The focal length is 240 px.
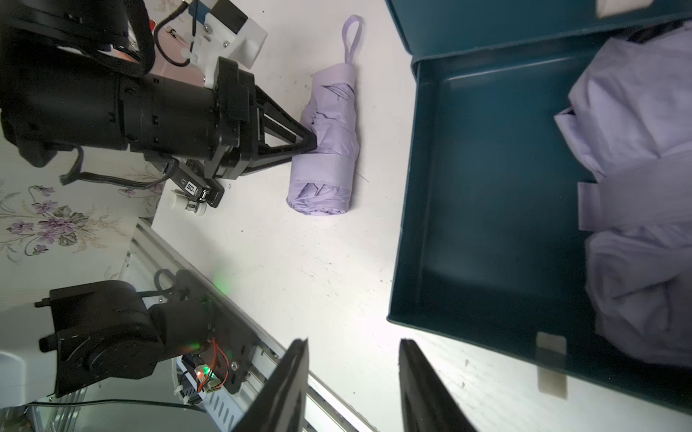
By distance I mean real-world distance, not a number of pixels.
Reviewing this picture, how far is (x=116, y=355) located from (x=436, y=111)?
354mm

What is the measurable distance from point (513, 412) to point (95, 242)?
65.5 centimetres

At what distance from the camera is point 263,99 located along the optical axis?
22.2cm

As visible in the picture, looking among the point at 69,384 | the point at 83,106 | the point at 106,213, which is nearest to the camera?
the point at 83,106

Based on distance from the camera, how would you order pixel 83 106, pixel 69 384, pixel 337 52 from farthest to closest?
pixel 337 52 → pixel 69 384 → pixel 83 106

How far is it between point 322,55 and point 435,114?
18.0 cm

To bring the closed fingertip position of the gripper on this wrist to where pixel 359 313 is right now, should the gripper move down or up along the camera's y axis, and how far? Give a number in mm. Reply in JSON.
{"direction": "down", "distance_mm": 37}

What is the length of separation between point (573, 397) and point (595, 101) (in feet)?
0.560

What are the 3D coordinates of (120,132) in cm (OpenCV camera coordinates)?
(-15.7, -5.3, 16.8)

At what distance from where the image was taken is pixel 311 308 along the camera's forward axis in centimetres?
26.0

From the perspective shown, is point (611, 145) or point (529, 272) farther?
point (529, 272)

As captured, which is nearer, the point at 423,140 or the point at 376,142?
the point at 423,140

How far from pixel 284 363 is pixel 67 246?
583mm

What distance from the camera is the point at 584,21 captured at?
0.388ft

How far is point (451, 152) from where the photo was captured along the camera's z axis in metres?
0.209

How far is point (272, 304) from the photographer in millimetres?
287

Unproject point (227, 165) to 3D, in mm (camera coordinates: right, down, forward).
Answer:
(-103, -40, 208)

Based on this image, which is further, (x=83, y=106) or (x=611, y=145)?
(x=83, y=106)

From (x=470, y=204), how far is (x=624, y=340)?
10.8cm

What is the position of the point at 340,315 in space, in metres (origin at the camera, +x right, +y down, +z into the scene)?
(-0.007, 0.094, 0.242)

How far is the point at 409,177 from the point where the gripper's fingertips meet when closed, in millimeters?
115

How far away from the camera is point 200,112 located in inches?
7.34

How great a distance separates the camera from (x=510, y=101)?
19.1cm

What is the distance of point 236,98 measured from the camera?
0.186m

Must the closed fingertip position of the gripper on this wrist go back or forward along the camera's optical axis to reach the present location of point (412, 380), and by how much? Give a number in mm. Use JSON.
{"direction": "back", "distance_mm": 20}

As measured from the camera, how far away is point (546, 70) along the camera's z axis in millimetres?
182

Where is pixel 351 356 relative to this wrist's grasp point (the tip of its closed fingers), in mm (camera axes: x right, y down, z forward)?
(3, 75, 135)
